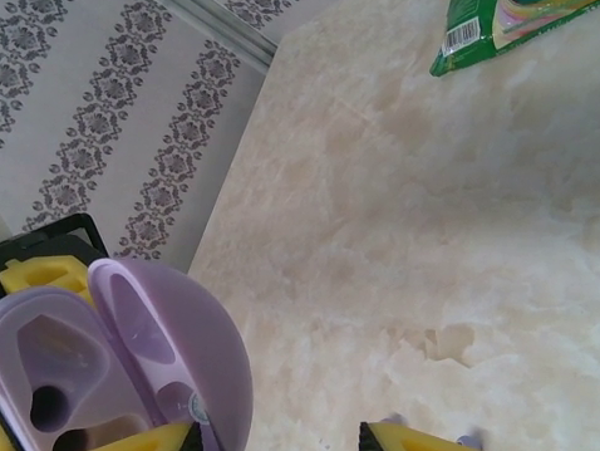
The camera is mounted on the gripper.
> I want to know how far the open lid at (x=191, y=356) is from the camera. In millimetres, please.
82 millimetres
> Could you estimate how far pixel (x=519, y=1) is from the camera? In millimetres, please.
374 millimetres
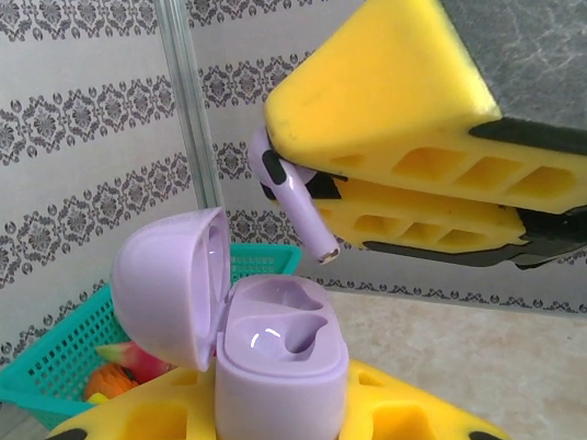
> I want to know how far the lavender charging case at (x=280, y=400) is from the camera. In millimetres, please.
57 millimetres
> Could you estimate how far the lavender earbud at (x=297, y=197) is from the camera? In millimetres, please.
83 millimetres
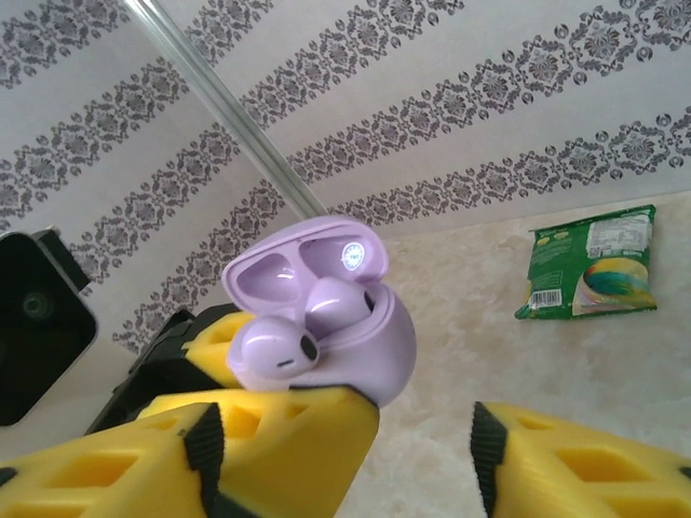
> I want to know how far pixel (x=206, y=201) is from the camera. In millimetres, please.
762 millimetres
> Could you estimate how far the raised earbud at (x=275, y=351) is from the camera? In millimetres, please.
102 millimetres
